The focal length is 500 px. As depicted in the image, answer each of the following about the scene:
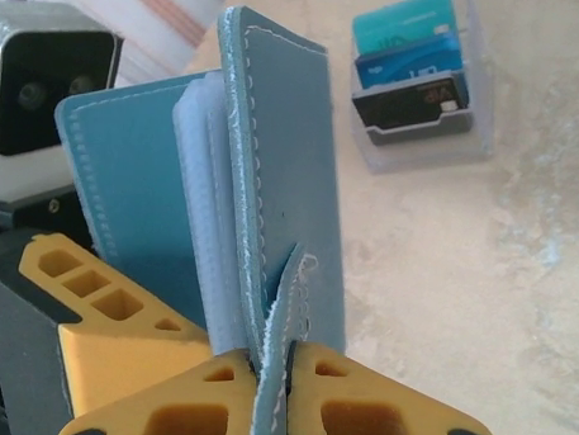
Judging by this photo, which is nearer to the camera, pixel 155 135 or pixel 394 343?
pixel 155 135

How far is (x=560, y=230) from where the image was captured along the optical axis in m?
0.34

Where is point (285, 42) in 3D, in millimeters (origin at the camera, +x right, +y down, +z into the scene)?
(-1, -34, 95)

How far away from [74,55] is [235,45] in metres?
0.10

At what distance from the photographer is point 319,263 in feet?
0.36

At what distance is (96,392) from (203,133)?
7.9 cm

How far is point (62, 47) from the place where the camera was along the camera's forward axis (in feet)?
0.48

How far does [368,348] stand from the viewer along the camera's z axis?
15.51 inches

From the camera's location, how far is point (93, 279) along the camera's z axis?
14.0 cm

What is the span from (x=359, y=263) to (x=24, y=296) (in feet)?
1.07

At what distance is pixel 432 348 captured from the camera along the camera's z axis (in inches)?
14.41

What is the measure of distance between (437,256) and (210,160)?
1.083 ft

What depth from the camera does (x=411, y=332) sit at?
1.243 ft

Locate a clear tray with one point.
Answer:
[427,151]

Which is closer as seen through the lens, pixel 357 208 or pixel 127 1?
pixel 357 208

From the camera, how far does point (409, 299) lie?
15.29 inches

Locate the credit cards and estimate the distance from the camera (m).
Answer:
[412,53], 0.403 m

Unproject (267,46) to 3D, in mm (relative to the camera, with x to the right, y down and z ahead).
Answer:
(-4, -31, 88)

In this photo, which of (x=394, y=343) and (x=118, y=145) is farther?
(x=394, y=343)
